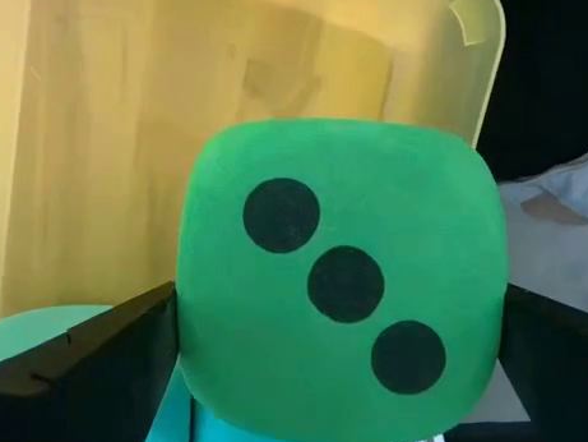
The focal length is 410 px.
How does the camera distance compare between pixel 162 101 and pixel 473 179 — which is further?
pixel 162 101

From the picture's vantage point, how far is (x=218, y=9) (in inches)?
7.43

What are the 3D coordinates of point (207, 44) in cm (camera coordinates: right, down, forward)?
(-4.0, -8.1, 19.0)

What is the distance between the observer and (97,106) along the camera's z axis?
0.182 metres

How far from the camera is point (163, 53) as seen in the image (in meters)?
0.186

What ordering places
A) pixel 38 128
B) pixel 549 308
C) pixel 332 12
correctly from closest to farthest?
pixel 549 308, pixel 38 128, pixel 332 12

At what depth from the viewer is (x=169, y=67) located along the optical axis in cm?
18.7

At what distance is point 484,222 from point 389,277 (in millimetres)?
25

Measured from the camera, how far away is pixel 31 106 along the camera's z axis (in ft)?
0.573

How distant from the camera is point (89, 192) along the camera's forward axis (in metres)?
0.188

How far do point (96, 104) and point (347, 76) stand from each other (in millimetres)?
121

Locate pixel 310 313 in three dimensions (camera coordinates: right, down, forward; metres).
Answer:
(0.004, 0.021, 0.094)

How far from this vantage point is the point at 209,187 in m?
0.095

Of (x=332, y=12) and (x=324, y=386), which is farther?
(x=332, y=12)

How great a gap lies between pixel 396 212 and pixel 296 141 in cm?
2.8

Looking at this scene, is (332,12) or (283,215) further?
(332,12)

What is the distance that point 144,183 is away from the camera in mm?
195

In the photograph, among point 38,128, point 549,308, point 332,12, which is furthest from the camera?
point 332,12

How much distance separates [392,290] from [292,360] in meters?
0.028

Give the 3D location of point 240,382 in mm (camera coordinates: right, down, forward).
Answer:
(-13, 38, 96)

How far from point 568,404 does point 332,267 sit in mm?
53

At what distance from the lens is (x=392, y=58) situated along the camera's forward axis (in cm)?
21.9

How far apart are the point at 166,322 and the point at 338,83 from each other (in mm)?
160
